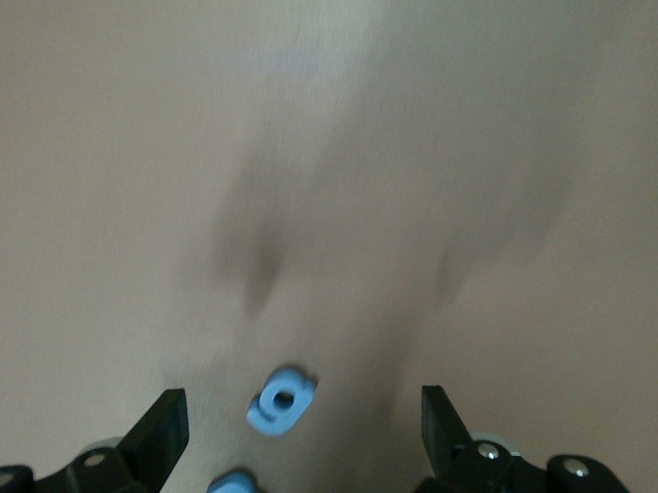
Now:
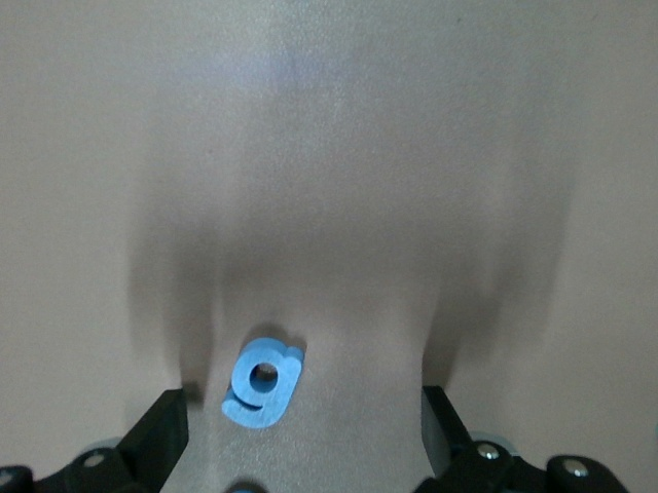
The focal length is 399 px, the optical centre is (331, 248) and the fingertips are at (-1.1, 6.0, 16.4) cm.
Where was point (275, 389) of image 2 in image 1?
[290, 409]
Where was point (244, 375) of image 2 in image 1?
[270, 396]
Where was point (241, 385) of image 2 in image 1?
[265, 403]
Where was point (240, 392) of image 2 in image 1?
[263, 407]
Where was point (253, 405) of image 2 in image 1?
[271, 418]
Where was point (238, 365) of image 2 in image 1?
[266, 388]
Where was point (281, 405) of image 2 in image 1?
[291, 420]
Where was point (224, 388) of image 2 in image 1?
[248, 400]
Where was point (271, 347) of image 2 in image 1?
[294, 379]
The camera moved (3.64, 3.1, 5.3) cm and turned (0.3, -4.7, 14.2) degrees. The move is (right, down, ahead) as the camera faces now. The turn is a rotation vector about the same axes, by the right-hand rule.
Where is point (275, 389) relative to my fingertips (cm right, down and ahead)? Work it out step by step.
Same point in image 1: (290, 409)
Lens distortion: small
With the camera's turn undone = (290, 409) rotated by (-0.3, 4.7, -14.2) degrees = (363, 412)
Disparity in x = 363 - 275 = 88 px
Pixels from centre = 363 - 331 = 32 px
Depth = (focal length * move right - pixels from centre * move ahead) / disparity = (399 * 3.64 - 32 * 5.3) / 88 = (1452.36 - 169.6) / 88 = 1282.76 / 88 = 14.6 cm
Right of the camera = (x - centre x) * depth / focal length = (275 - 331) * 14.6 / 399 = -2.0 cm
Down from the camera = (y - centre y) * depth / focal length = (389 - 248) * 14.6 / 399 = 5.2 cm
From the fingertips = (right, down, depth) - fingertips = (-2.0, 5.2, 14.6) - (-1.1, 6.0, 16.4) = (-0.9, -0.8, -1.8) cm
Between the fingers? maybe
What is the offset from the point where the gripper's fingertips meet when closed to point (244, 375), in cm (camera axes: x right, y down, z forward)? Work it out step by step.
Same point in image 1: (270, 396)
Lens distortion: small
With the camera's turn undone = (270, 396) rotated by (-0.3, 4.7, -14.2) degrees = (341, 404)
Disparity in x = 341 - 244 = 97 px
Pixels from centre = 341 - 331 = 10 px
Depth = (focal length * move right - pixels from centre * move ahead) / disparity = (399 * 3.64 - 10 * 5.3) / 97 = (1452.36 - 53) / 97 = 1399.36 / 97 = 14.4 cm
Right of the camera = (x - centre x) * depth / focal length = (244 - 331) * 14.4 / 399 = -3.1 cm
Down from the camera = (y - centre y) * depth / focal length = (375 - 248) * 14.4 / 399 = 4.6 cm
From the fingertips = (right, down, depth) - fingertips = (-3.1, 4.6, 14.4) - (-1.1, 6.0, 16.4) = (-2.0, -1.4, -2.0) cm
Between the fingers? maybe
